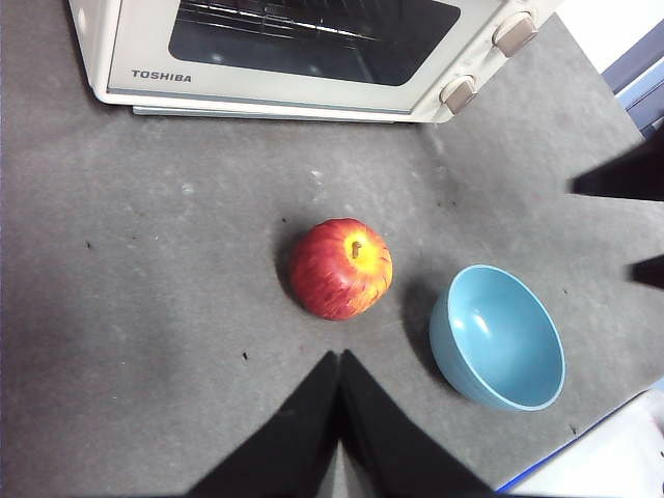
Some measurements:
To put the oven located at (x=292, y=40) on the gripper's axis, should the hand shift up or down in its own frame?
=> up
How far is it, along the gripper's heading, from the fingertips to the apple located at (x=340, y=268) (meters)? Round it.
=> around 0.19 meters
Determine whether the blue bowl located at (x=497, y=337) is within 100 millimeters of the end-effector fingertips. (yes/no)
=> no
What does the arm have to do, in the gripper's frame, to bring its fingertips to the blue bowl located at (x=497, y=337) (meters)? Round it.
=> 0.14 meters to the right, 0.16 meters down and 0.27 meters forward
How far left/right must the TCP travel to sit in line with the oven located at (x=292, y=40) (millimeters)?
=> 36 millimeters to the left
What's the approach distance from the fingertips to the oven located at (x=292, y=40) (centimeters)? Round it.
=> around 28 centimeters
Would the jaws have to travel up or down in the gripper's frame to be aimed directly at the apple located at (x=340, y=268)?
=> down
